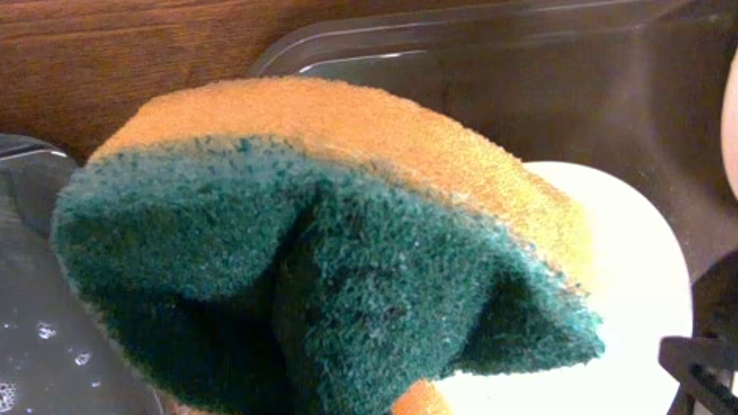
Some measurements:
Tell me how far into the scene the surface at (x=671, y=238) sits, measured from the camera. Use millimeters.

256 mm

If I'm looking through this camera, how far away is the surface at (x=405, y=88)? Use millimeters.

219 mm

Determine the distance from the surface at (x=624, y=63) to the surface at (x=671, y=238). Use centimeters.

8.7 cm

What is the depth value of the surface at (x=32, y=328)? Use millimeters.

191 mm

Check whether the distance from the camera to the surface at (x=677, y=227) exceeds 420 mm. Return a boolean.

false

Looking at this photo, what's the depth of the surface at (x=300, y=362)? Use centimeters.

6.8 cm

